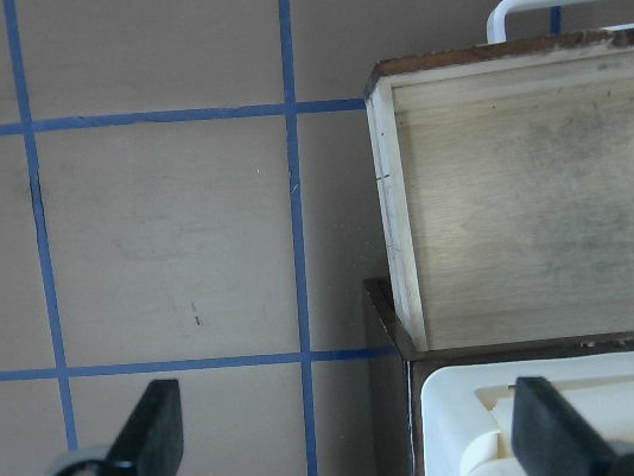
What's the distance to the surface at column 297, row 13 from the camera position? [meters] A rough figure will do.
That's 0.49 m.
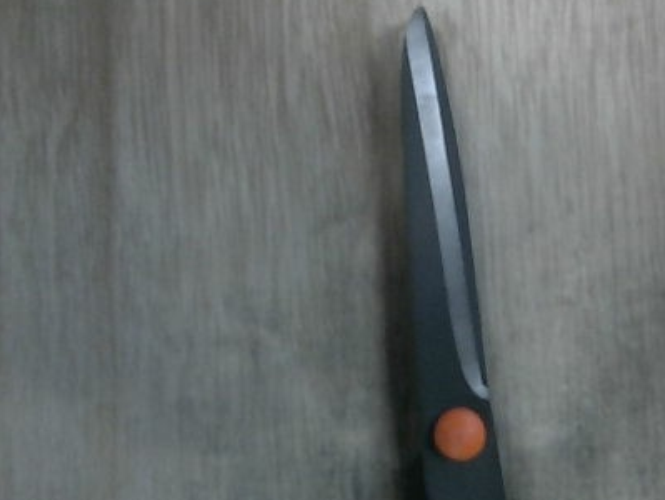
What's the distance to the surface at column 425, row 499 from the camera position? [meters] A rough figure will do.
That's 0.14 m.
